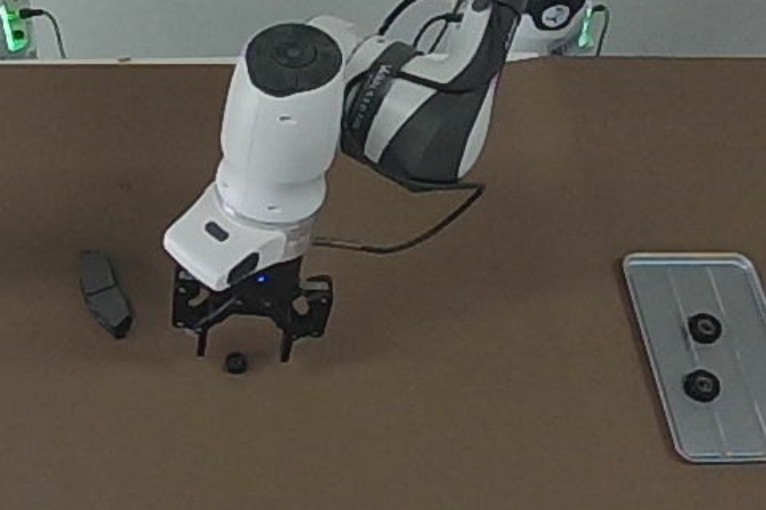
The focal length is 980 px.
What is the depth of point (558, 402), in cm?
97.1
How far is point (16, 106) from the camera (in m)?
1.199
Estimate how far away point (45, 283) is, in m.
1.044
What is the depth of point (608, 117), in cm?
119.4
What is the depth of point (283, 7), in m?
2.000
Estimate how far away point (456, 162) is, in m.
0.741
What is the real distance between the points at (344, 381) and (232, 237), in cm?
28.5
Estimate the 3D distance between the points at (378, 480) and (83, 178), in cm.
48.3
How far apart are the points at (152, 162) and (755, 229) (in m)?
0.688
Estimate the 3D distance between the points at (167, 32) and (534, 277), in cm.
119.0
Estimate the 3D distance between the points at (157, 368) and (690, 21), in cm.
158.2
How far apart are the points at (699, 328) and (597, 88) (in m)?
0.351
